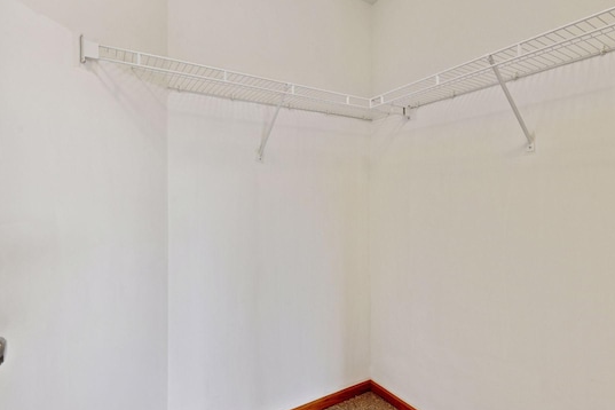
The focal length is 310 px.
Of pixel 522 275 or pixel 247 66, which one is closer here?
pixel 522 275

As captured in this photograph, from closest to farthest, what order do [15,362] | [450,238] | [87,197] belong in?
[15,362] < [87,197] < [450,238]

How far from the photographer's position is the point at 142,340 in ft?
4.24

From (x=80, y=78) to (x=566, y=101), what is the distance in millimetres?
1751

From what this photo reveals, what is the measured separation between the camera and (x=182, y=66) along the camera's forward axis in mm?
1446

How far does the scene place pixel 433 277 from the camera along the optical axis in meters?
1.72

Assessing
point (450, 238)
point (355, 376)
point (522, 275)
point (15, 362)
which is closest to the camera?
point (15, 362)

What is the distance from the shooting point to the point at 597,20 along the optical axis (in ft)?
3.72

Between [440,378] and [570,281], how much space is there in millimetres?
848

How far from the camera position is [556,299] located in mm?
1271

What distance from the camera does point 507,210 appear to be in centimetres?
140

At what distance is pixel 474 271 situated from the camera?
1533mm

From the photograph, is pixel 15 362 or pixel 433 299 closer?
pixel 15 362

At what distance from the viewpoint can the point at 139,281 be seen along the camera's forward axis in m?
1.27

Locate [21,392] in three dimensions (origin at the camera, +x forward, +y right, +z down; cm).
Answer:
(86, -80, 52)

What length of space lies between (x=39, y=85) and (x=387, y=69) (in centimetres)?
176

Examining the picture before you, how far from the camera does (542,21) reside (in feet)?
4.17

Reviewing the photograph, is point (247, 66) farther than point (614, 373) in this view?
Yes

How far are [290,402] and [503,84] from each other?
1.90 metres

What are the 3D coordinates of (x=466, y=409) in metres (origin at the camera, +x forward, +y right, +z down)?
(1.58, 0.78, 1.00)

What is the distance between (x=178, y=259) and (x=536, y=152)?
1.62m

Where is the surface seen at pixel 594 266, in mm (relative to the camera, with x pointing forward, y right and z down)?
(1162, 1028, 218)

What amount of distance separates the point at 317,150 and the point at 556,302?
131cm
